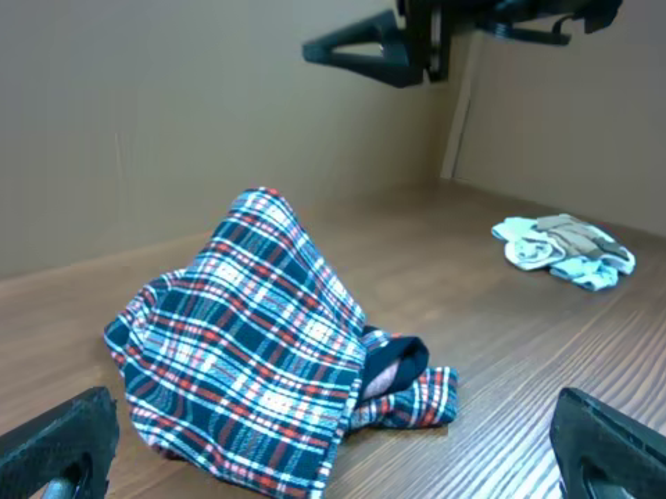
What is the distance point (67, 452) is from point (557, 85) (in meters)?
1.029

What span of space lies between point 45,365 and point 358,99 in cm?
65.2

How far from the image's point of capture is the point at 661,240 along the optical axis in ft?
2.587

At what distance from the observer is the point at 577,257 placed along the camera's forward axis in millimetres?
628

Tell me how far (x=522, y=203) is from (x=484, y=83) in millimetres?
285

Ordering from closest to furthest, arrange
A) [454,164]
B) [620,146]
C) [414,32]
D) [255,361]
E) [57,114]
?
[414,32]
[255,361]
[57,114]
[620,146]
[454,164]

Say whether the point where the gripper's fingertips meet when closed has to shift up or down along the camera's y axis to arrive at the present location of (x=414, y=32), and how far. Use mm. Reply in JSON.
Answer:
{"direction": "up", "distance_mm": 176}

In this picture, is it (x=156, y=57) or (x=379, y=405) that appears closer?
(x=379, y=405)

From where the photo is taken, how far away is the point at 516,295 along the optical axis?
572 mm

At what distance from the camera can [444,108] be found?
1.027 m

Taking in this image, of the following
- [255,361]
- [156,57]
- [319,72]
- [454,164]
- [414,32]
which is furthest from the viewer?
[454,164]

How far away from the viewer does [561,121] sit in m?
0.909

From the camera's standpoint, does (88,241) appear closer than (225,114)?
Yes

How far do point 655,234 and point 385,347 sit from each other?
707 millimetres

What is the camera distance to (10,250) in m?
0.535

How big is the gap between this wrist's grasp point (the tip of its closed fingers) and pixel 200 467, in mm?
263

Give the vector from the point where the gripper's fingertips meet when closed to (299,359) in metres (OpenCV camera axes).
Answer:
(-0.027, 0.053, 0.260)

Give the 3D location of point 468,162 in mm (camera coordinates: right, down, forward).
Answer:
(325, -208, 1079)

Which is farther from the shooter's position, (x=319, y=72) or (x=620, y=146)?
(x=620, y=146)

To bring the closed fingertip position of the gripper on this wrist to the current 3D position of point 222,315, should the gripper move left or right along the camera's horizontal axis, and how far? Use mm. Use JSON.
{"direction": "left", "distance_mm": 85}

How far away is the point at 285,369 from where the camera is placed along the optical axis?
1.131 feet

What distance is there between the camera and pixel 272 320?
0.361 m

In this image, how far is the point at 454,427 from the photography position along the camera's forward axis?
0.358 meters

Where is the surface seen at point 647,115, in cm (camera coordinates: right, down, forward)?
(56.9, -24.3, 80.2)

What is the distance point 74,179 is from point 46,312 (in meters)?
0.171

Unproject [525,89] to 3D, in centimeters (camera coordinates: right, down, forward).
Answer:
(40.8, -34.0, 94.8)

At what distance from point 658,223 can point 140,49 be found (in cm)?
90.6
